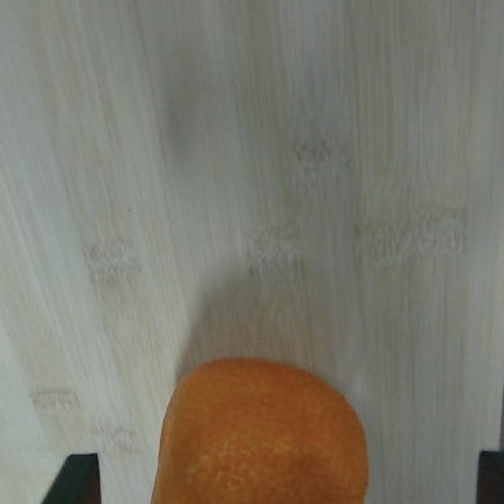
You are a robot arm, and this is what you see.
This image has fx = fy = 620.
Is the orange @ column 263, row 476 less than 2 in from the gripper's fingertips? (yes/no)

Yes

